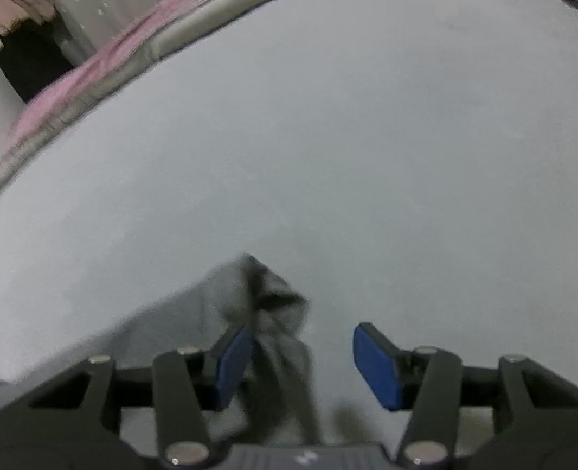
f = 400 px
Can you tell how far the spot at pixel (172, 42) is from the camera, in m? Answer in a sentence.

Measured from the camera, the spot at pixel (172, 42) is 0.862 m away.

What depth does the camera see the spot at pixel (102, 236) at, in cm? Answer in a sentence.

Relative to the camera, the spot at pixel (102, 236) sits at a depth of 43.6 cm.

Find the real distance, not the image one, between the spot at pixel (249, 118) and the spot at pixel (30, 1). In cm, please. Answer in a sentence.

The straight-line distance between the spot at pixel (249, 118) and the spot at pixel (30, 1) is 242.7 cm.

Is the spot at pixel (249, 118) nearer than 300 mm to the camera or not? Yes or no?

no

